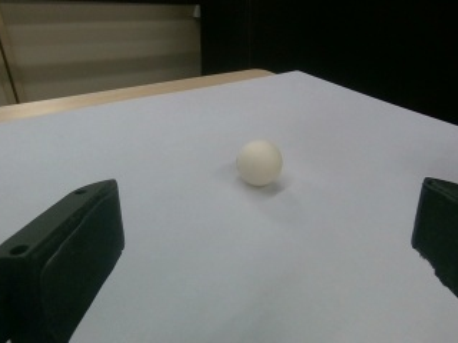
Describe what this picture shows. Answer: A small off-white ball sits on a white surface with a light wood-coloured edge behind it, while two dark gripper jaws frame the view on the left and right.
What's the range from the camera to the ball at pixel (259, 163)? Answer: 25.6 centimetres
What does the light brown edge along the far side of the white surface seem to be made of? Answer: It seems to be made of wood.
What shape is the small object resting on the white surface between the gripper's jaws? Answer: It is round, like a sphere.
